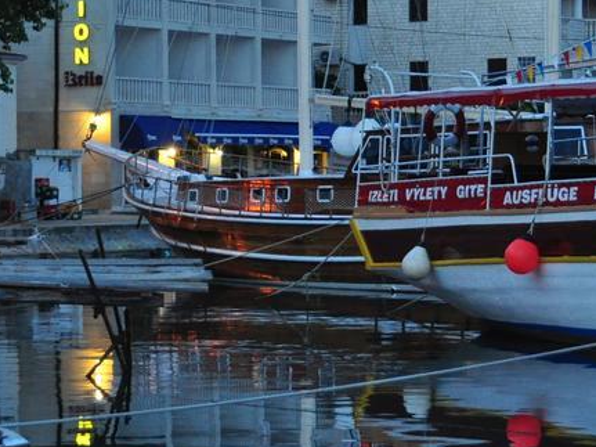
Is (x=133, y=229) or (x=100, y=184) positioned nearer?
(x=133, y=229)

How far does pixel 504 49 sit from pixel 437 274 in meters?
38.4

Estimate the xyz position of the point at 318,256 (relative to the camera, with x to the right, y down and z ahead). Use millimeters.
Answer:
(435, 703, 36361)

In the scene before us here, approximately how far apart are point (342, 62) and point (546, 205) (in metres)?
33.2

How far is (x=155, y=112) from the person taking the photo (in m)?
58.9

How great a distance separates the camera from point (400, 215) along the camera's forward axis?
27.6m

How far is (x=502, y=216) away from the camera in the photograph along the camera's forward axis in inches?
1026

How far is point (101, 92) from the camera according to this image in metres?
55.0

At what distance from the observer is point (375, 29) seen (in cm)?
6597

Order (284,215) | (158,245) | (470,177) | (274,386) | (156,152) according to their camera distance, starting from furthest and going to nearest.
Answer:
(156,152), (158,245), (284,215), (470,177), (274,386)

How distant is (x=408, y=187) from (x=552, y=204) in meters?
2.98

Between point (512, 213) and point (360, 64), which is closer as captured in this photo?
point (512, 213)

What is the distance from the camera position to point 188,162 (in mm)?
53561

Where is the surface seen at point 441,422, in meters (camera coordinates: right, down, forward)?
(1.61, 2.25, 19.51)

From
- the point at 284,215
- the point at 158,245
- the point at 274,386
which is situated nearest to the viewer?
the point at 274,386

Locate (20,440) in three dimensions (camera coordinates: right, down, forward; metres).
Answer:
(-2.05, 1.60, 12.48)

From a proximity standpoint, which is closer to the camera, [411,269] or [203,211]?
[411,269]

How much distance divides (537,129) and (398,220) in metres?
5.18

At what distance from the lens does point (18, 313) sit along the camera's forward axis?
33.0 metres

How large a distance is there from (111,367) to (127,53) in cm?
3613

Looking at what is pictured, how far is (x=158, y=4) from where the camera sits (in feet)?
195

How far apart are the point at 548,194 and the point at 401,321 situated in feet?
23.3

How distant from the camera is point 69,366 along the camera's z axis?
24.4m
